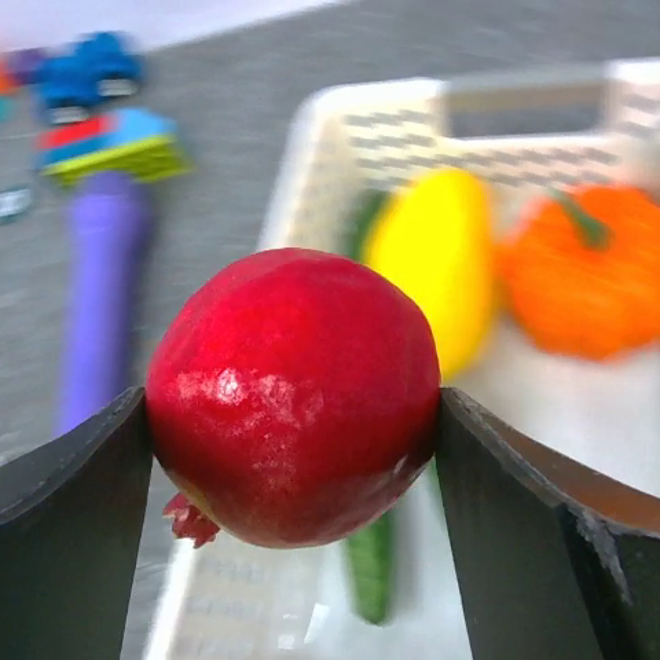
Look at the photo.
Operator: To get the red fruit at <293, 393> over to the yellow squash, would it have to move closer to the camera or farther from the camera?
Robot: farther
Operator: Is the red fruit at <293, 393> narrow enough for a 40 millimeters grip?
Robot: No.
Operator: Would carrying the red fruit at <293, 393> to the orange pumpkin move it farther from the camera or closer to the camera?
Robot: farther
